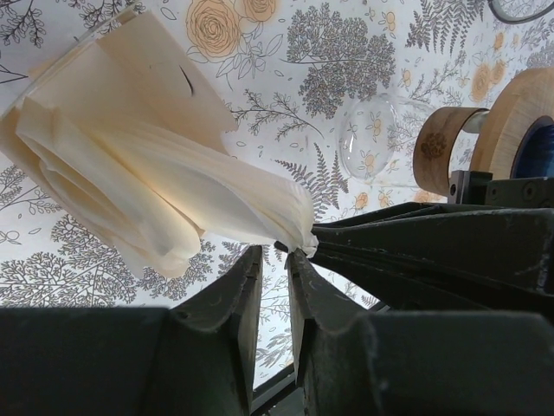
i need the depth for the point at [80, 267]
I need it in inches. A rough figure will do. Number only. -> 9
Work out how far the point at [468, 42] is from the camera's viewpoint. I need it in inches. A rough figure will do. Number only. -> 15
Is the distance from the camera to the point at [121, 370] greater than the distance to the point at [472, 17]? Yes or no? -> No.
